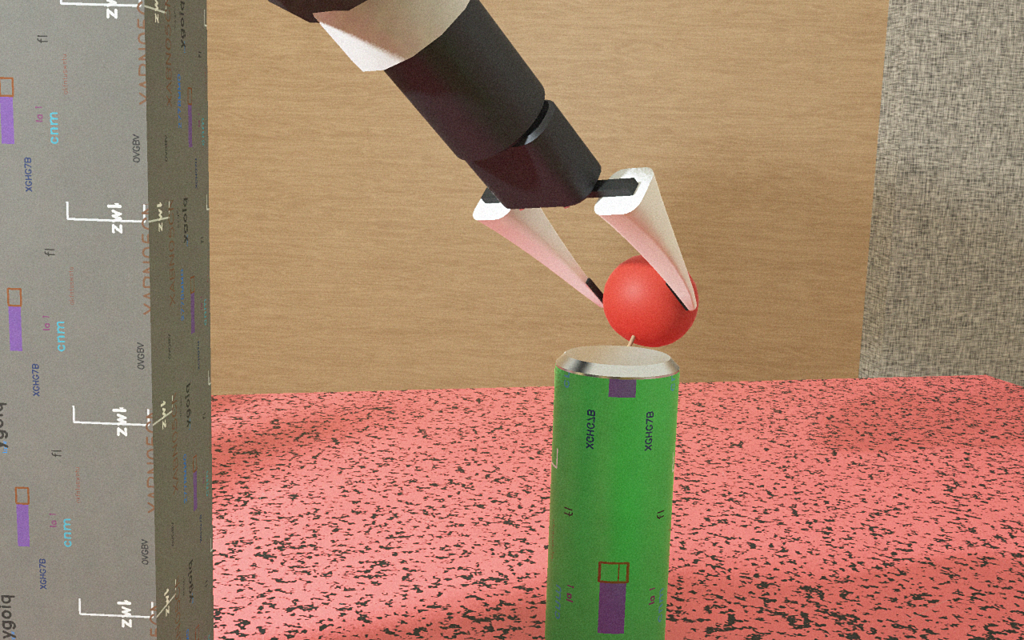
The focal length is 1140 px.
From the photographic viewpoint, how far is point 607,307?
2.318 ft

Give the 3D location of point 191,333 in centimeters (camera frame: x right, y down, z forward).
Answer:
(-9.6, 0.4, 33.9)

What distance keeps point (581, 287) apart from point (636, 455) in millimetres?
268

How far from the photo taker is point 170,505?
326mm

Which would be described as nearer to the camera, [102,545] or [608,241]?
[102,545]

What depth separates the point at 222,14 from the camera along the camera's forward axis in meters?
2.941

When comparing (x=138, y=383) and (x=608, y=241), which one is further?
(x=608, y=241)

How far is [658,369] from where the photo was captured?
46.8 cm

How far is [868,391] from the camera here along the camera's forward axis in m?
1.060

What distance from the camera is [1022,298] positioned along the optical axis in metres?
1.619

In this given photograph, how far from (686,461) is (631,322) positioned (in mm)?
161

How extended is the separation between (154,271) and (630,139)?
2.615m

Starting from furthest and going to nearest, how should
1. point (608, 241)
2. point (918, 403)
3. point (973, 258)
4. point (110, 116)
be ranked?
point (608, 241)
point (973, 258)
point (918, 403)
point (110, 116)

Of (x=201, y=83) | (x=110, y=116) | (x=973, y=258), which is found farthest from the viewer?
(x=973, y=258)

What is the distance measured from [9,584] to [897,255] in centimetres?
141.7

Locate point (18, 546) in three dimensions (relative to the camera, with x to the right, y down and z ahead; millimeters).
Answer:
(-137, 63, 315)

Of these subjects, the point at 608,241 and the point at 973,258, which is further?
the point at 608,241

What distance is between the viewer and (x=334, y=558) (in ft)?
1.989

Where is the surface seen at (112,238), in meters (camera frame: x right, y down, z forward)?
(-0.105, -0.021, 0.300)

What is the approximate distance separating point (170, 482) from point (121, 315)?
5.2cm

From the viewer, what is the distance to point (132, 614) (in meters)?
0.317

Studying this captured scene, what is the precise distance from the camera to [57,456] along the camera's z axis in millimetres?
310

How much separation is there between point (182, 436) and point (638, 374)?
0.646 ft
